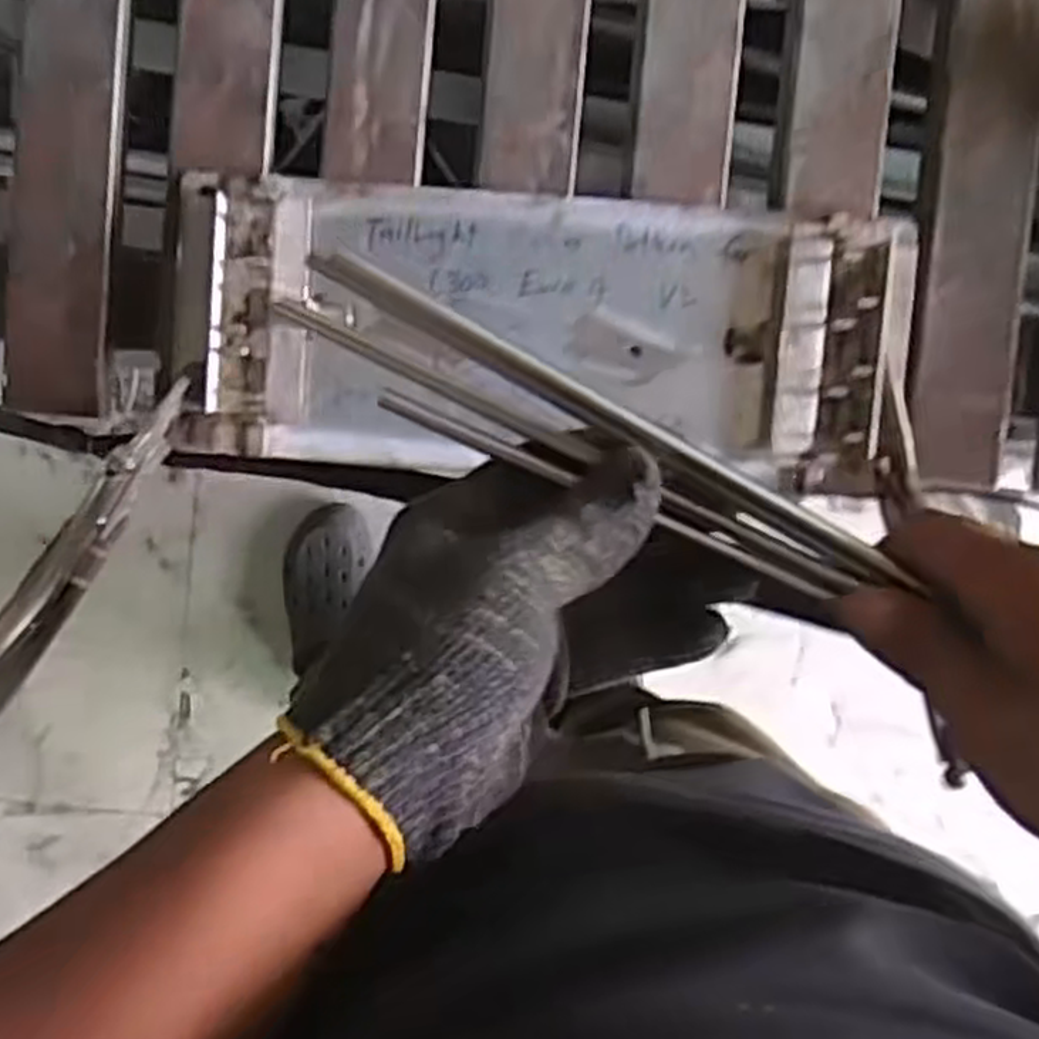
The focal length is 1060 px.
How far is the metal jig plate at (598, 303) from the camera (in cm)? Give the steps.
Edge pixels: (175, 312), (909, 359)
Real size ≈ 36.3 cm
Apparent size = √((909 - 175)² + (359 - 312)²) = 736 px
Depth = focal length · real size / apparent size = 1060 · 36.3 / 736 = 52.3 cm
